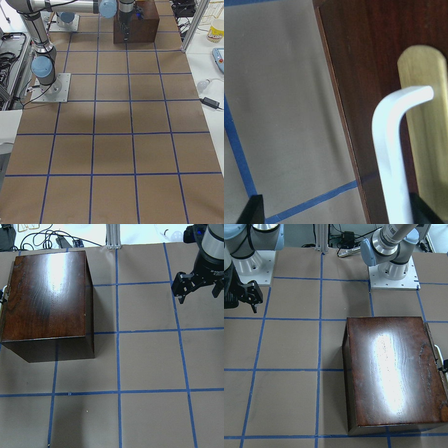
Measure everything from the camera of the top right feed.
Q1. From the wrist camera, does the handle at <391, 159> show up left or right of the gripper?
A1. Right

